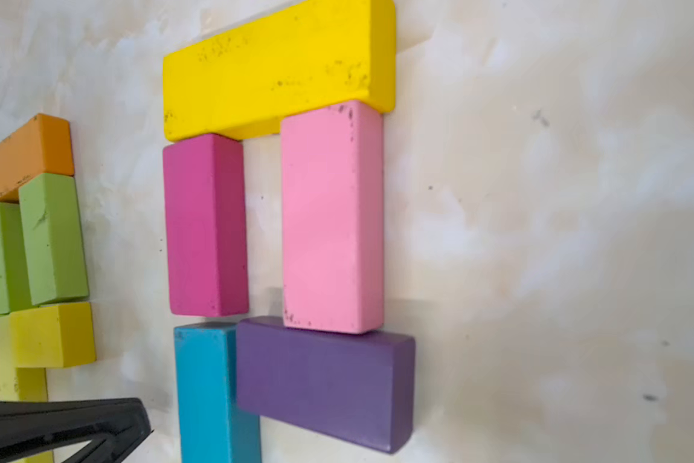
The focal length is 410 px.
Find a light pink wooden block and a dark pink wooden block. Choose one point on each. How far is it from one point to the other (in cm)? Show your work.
Light pink wooden block: at (333, 217), depth ≈ 11.7 cm
Dark pink wooden block: at (204, 224), depth ≈ 14.5 cm
Gap in the image plane ≈ 4.9 cm
Depth gap = 14.5 − 11.7 = 2.8 cm
Distance = √(gap in the image plane² + depth gap²) = √(4.9² + 2.8²) = 5.6 cm
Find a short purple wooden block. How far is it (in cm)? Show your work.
Location: (327, 384)
Opposite edges: (318, 432), (330, 332)
Apparent size = √((330 − 318)² + (432 − 332)²) = 101 px
True size ≈ 2.9 cm
Depth = focal length × true size / apparent size = 410 × 2.9 / 101 = 11.8 cm
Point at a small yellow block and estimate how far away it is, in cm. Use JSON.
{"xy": [55, 332], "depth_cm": 20.3}
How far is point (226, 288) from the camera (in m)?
0.147
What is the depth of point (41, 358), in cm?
21.2
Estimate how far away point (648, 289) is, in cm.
9.3
